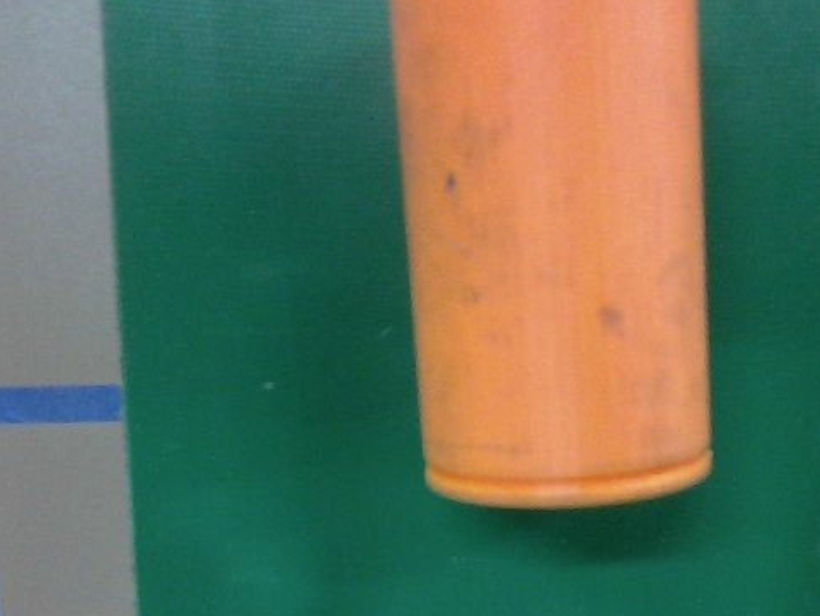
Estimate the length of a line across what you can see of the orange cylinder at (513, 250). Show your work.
Actual size: about 4.5 cm
Edge pixels: (409, 254), (703, 245)
Apparent size = sqrt((703 - 409)^2 + (254 - 245)^2) = 294 px
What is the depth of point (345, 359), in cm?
14.3
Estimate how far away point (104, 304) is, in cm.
21.2
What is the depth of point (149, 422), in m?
0.143
